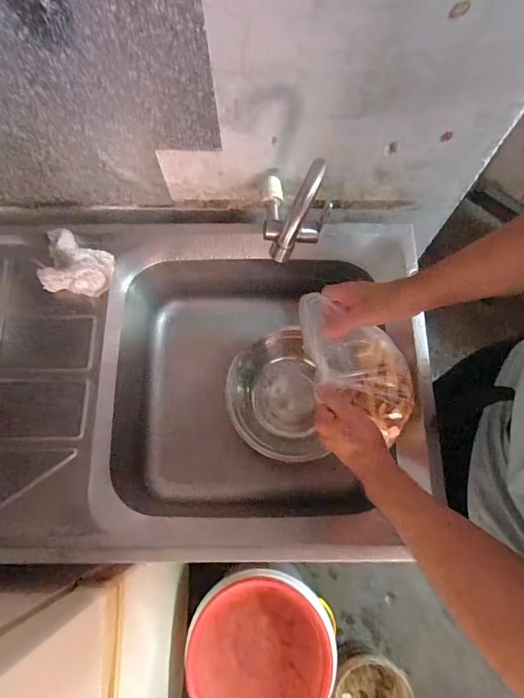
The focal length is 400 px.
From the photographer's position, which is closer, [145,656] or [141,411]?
[141,411]

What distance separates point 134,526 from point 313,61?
59.7 cm

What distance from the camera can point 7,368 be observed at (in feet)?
1.961

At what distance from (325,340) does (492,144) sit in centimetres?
34.8

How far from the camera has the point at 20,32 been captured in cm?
39.8

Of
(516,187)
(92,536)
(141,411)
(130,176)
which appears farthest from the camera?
(516,187)

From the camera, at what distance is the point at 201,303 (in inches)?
30.87

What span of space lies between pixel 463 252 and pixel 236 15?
0.327 m

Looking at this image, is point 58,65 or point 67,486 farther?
point 67,486

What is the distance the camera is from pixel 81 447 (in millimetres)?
567

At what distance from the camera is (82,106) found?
1.566 ft

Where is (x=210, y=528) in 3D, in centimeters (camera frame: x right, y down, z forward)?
(-7.0, 24.5, 54.3)

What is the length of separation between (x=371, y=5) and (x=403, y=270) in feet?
1.192

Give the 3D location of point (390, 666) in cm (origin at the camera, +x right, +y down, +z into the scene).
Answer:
(33.4, 82.2, 103.1)

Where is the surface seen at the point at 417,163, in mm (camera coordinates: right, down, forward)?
(222, -264, 566)

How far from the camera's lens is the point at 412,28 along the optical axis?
0.390 meters

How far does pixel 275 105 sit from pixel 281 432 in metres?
0.516

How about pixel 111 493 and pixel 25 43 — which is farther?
pixel 111 493

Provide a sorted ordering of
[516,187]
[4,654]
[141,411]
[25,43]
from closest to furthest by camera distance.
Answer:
[4,654]
[25,43]
[141,411]
[516,187]

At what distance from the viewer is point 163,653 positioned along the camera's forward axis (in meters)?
1.069

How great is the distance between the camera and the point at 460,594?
0.334 metres

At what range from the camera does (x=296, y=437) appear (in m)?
0.734

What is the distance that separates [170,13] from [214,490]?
0.662 metres
